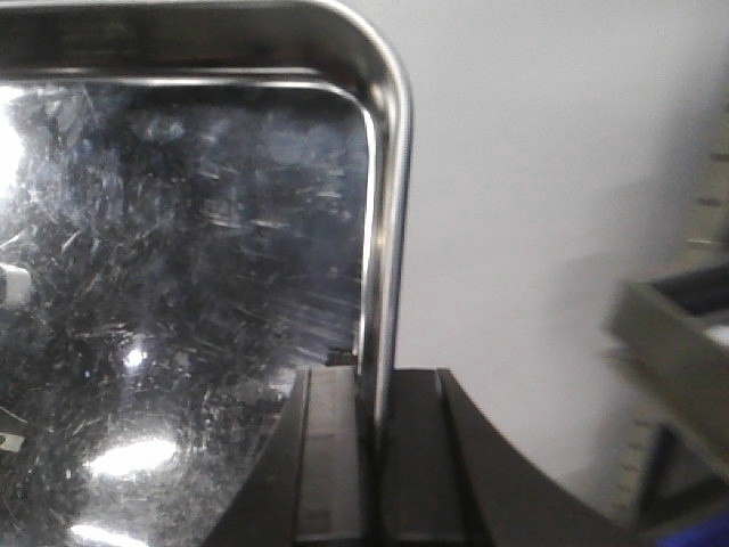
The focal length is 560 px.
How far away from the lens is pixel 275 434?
3.64 inches

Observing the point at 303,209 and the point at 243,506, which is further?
the point at 303,209

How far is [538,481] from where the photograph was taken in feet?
0.246

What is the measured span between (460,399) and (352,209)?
7.7 cm

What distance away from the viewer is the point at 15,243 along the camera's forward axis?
0.170 m

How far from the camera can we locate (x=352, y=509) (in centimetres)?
7.7

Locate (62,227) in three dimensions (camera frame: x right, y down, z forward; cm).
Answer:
(-9.0, -0.9, 16.9)

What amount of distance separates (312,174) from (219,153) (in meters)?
0.029

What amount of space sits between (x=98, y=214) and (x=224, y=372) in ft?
0.197

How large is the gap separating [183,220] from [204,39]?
0.167 ft

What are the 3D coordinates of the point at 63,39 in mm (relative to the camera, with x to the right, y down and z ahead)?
(-83, -60, 156)

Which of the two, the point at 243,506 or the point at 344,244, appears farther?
the point at 344,244

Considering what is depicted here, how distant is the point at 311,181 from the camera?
16.2cm

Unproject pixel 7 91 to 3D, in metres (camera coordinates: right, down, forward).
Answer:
(-0.107, -0.049, 0.169)

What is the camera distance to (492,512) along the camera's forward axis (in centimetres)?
6.7

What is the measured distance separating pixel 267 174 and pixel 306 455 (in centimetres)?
9.6

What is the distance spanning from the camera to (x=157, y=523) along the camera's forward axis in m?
0.163

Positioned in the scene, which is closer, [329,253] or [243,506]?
[243,506]

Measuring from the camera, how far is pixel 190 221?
0.546 ft

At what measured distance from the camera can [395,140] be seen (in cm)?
14.1

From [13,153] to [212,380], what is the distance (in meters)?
0.090
